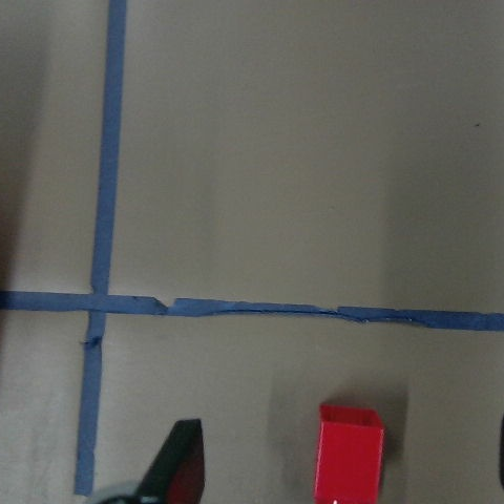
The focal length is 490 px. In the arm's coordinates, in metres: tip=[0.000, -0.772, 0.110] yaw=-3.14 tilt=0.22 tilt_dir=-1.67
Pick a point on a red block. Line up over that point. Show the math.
Red block: at (351, 431)
Spot straight below the gripper: (331, 378)
Offset right in the image ~ 0.007 m
Offset up in the image ~ -0.020 m
Image right, in the arm's axes = (cos(yaw), sin(yaw)) = (cos(-3.14), sin(-3.14)) = (-1.000, -0.002)
Image up, in the arm's axes = (-sin(yaw), cos(yaw)) = (0.002, -1.000)
Move = offset right * image right + offset up * image up = 0.007 * (-1.000, -0.002) + (-0.020) * (0.002, -1.000) = (-0.007, 0.020) m
Target = tip + move = (0.000, -0.772) + (-0.007, 0.020) = (-0.007, -0.752) m
Length of the move = sqrt((-0.007)**2 + 0.020**2) = 0.021 m
Lined up already (within 0.02 m)? 0.021 >= 0.02, so no
